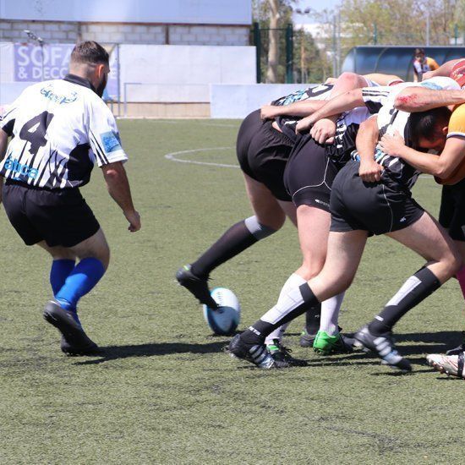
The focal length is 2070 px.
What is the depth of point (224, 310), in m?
12.937
